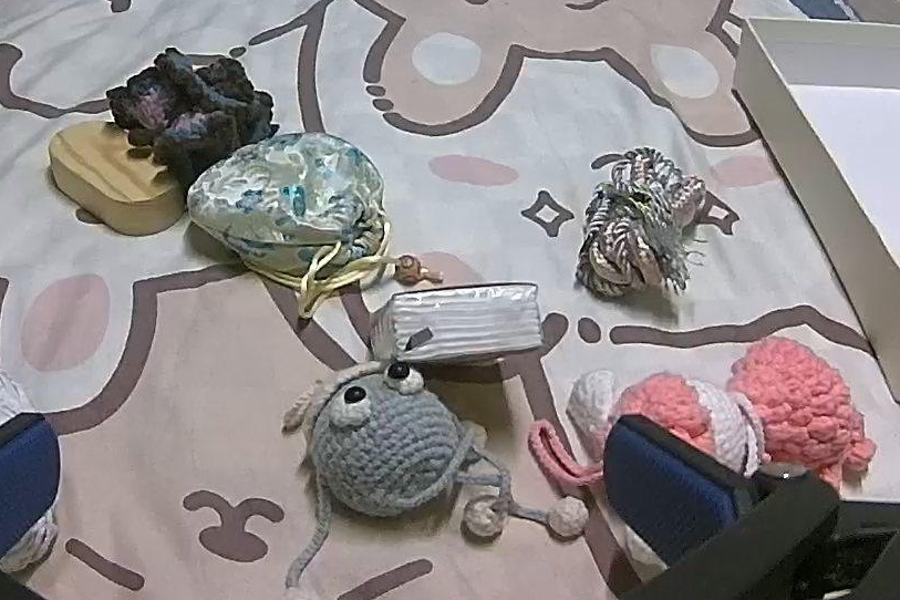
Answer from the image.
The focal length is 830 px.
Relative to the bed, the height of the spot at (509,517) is 0.0 cm.
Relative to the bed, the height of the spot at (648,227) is 2.9 cm.
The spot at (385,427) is 4.2 cm above the bed.
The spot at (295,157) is 2.6 cm above the bed.
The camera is 27.0 cm above the bed.
